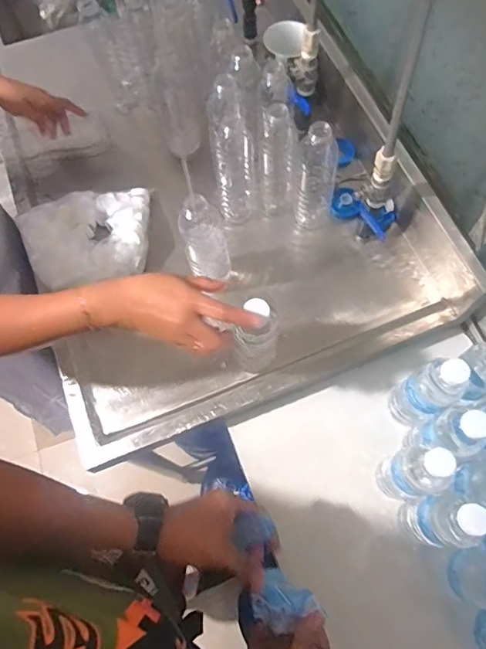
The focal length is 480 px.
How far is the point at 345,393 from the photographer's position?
2.519ft

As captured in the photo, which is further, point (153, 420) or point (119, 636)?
point (153, 420)

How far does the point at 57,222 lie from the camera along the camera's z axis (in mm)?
768

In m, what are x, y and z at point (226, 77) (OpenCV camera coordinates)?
(-0.024, -0.353, 0.693)

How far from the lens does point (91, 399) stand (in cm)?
72.3

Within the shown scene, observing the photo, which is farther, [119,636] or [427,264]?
[427,264]

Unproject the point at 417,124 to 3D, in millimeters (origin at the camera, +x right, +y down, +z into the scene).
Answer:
(301, -345, 832)

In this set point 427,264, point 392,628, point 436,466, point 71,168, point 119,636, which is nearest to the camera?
point 119,636

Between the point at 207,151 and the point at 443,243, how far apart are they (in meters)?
0.437

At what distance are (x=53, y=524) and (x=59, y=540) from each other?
0.057 feet

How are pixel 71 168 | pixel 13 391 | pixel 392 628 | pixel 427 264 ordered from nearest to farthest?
pixel 392 628
pixel 427 264
pixel 71 168
pixel 13 391

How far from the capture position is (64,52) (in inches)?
35.23

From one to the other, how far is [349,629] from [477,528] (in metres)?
0.279

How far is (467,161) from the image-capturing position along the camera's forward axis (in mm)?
725

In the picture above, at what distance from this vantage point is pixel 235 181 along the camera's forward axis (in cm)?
82.8

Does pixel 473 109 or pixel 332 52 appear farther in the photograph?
pixel 332 52

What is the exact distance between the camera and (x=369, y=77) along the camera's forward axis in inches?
34.69

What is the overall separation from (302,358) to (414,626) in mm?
388

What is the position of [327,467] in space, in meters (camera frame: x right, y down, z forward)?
(0.127, 0.214, 0.726)

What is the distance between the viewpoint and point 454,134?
73.5 centimetres

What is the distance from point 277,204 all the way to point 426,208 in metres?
0.246

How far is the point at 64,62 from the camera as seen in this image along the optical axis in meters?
0.903

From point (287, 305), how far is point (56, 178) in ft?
1.639
